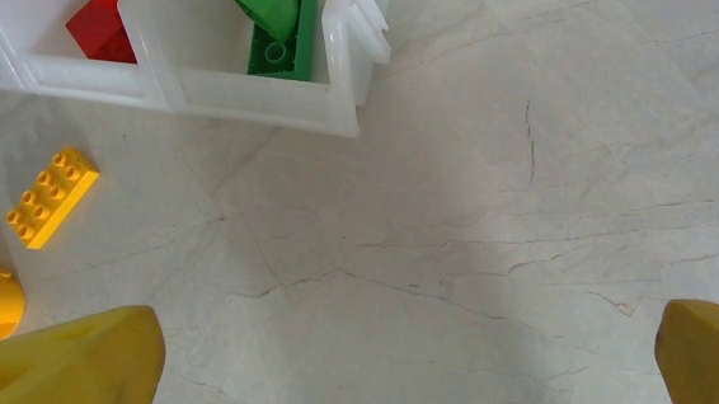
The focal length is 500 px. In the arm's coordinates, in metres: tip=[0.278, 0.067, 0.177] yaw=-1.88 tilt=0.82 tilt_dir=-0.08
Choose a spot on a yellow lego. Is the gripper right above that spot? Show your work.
Yellow lego: pixel (60, 186)
Spot straight below the gripper: (488, 320)
Error right in the picture ≈ -0.273 m
Error up in the picture ≈ 0.084 m
Picture right, in the arm's axes = (cos(yaw), sin(yaw)) = (cos(-1.88), sin(-1.88)) = (-0.304, -0.953)
Picture up, in the arm's axes = (-sin(yaw), cos(yaw)) = (0.953, -0.304)
Move = error right × picture right + error up × picture up = -0.273 × (-0.304, -0.953) + 0.084 × (0.953, -0.304) = (0.163, 0.235) m
New position = tip + move = (0.278, 0.067) + (0.163, 0.235) = (0.441, 0.302) m
Distance to move = √(0.163² + 0.235²) = 0.286 m
Lined up (within 0.02 m)? 0.286 ≥ 0.02, so no
